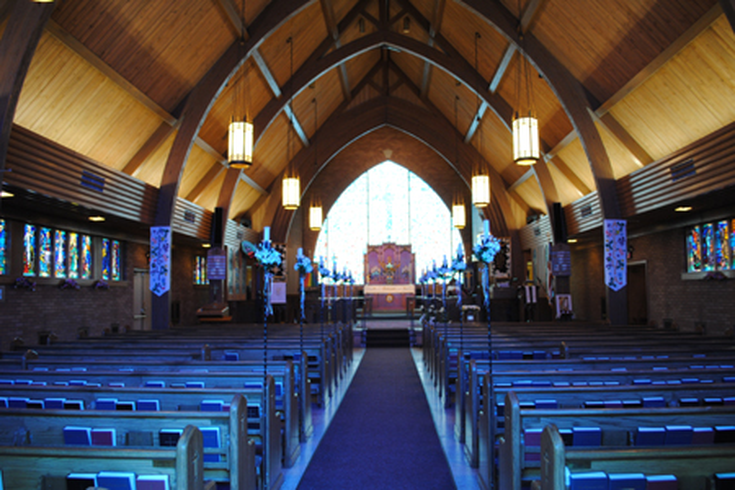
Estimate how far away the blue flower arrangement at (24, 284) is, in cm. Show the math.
Endpoints: (14, 282), (36, 285)
Actual span ~ 37.8 cm
Span in the image = sqrt((36 - 14)**2 + (285 - 282)**2) = 22 px
Focal length ~ 520 px
Distance from the camera = focal length * actual span / span in the image = 520 * 37.8 / 22 = 893.5 cm
